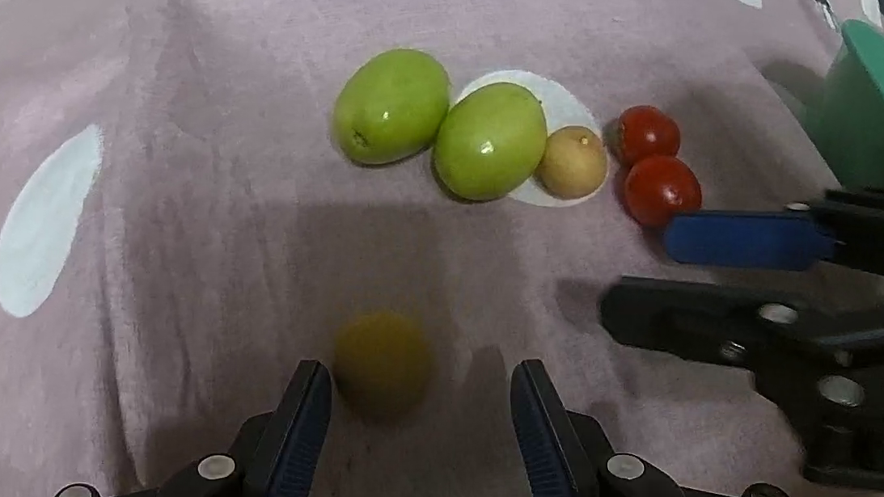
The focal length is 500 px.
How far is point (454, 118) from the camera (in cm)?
16.0
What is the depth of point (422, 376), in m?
0.127
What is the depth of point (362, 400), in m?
0.124
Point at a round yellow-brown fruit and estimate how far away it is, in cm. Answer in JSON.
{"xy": [380, 349], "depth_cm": 12.3}
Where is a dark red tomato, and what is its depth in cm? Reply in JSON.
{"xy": [659, 189], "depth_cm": 16.6}
